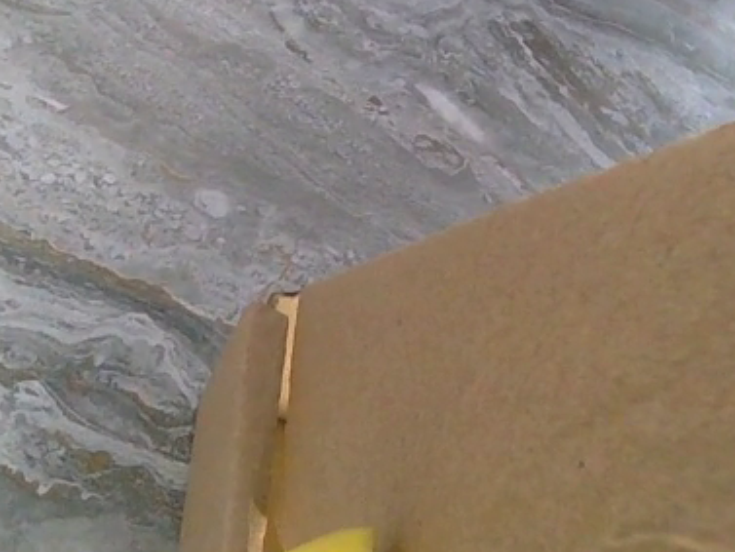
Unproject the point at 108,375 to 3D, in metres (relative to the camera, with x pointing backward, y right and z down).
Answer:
(-0.186, -0.063, 0.024)

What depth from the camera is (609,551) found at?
0.058m

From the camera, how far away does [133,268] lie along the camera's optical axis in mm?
204

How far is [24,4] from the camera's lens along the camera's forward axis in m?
0.236

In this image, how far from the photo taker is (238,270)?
21.8cm

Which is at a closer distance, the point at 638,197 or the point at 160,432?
the point at 638,197

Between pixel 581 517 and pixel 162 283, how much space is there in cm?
16.1

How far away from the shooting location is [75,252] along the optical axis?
199 millimetres

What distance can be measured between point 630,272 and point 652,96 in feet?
1.133

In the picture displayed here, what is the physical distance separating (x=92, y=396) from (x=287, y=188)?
92 millimetres

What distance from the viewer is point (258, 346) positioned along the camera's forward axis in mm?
143

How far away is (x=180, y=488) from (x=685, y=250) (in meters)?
0.146

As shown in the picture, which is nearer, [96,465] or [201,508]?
[201,508]

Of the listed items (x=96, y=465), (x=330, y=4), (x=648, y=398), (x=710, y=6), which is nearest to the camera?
(x=648, y=398)

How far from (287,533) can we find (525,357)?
6.3 cm

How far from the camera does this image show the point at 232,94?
0.831ft

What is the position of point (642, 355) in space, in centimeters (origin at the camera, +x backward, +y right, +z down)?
(-6.1, 2.2, 0.6)

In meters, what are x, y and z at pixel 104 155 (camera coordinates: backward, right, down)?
(-0.219, -0.075, -0.034)

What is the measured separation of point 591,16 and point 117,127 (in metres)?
0.269

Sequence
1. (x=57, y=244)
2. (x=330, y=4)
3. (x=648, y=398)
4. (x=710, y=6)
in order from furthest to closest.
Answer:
1. (x=710, y=6)
2. (x=330, y=4)
3. (x=57, y=244)
4. (x=648, y=398)

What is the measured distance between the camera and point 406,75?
0.983ft

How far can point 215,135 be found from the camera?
0.790 feet

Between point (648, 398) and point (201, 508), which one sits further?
point (201, 508)
